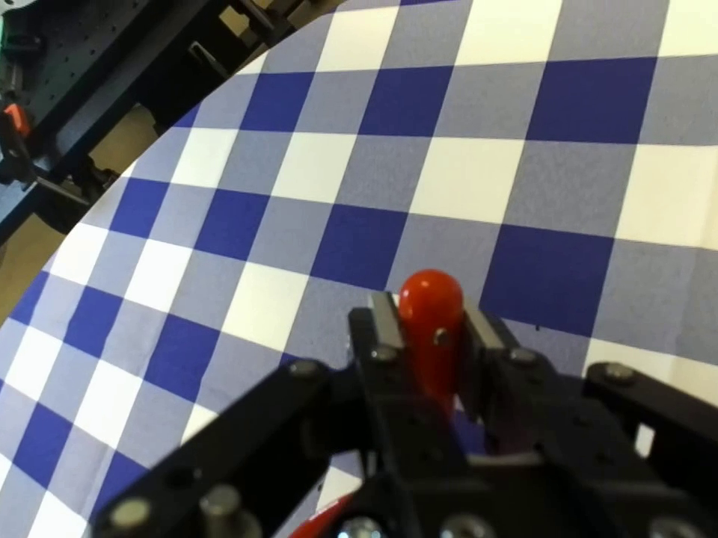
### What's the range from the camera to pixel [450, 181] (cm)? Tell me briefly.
The camera is separated from pixel [450, 181] by 26.0 cm.

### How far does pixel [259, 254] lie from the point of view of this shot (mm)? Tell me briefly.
The range from the camera to pixel [259, 254] is 299 mm.

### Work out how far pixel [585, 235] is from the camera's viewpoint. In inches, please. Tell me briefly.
From the lens, pixel [585, 235] is about 8.9 in away.

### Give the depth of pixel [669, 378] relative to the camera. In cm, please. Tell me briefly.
The distance from the camera to pixel [669, 378] is 19.9 cm.

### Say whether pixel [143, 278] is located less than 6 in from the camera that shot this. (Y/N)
N

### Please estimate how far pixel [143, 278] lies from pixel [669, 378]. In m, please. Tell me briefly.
Straight-line distance, pixel [143, 278] to pixel [669, 378]: 0.279 m.

